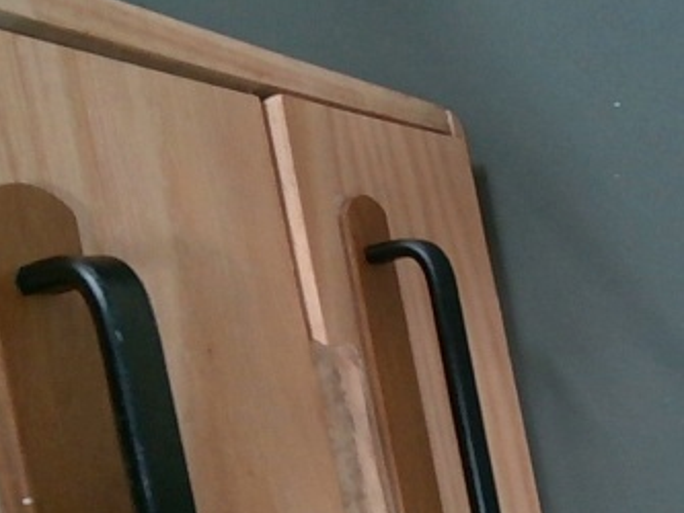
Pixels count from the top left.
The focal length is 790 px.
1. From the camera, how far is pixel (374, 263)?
332 mm
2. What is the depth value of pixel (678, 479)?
376 mm
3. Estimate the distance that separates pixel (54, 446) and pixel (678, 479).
306 mm
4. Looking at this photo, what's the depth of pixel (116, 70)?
250 mm
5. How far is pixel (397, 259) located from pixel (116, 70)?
134 mm
